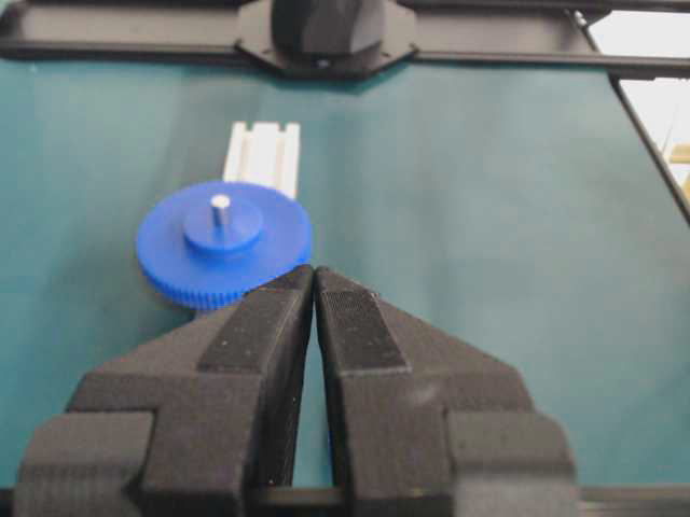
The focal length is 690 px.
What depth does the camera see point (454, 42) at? 0.770 meters.
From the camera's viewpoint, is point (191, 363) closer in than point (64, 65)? Yes.
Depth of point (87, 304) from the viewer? 0.470 meters.
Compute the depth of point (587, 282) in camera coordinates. 0.496 meters.
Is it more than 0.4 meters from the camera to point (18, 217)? Yes.
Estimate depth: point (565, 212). 0.562 meters.
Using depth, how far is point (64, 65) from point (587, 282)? 0.599 meters.
